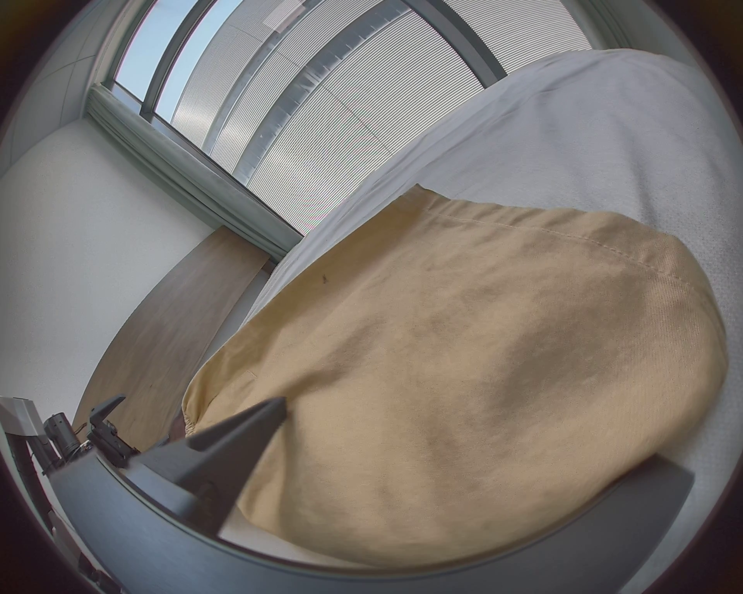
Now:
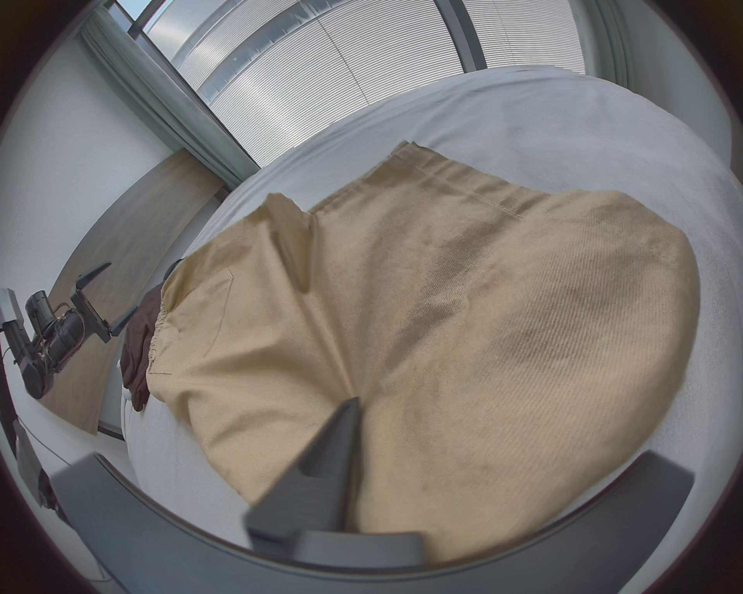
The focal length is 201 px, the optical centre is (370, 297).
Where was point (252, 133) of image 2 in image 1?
[290, 203]
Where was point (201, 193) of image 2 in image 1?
[247, 269]
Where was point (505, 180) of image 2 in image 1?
moved
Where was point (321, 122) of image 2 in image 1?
[356, 179]
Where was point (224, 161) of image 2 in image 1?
[266, 234]
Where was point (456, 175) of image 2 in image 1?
moved
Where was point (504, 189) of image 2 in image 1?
moved
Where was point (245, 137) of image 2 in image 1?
[284, 208]
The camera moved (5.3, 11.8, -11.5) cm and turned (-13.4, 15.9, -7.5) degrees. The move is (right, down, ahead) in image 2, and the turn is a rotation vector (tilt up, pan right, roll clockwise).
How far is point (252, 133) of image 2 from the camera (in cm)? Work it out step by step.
Same point in image 1: (290, 203)
Lens distortion: too large to triangulate
Estimated depth ~ 88.3 cm
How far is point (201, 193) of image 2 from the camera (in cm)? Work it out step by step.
Same point in image 1: (247, 269)
Lens distortion: too large to triangulate
Estimated depth ~ 88.0 cm
